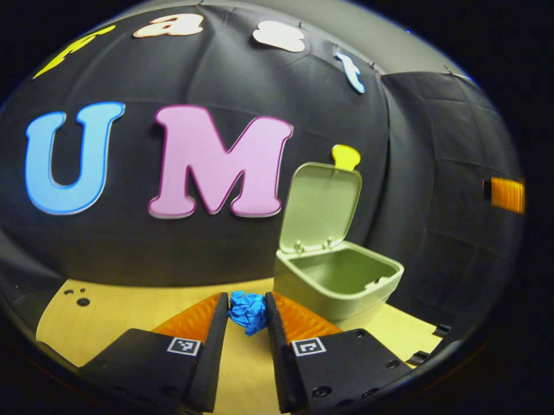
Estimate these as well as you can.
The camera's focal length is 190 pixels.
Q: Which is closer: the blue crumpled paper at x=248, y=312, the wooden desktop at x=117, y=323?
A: The blue crumpled paper, by the look of it.
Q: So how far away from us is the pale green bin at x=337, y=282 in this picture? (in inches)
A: Somewhere near 16.0 inches.
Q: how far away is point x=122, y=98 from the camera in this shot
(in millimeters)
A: Estimated at 226 millimeters.
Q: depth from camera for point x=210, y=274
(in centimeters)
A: The camera is 48.3 centimeters from point x=210, y=274.
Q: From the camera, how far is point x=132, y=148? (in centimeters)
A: Close to 28.2 centimeters.
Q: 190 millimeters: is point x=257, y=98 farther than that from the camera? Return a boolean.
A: true
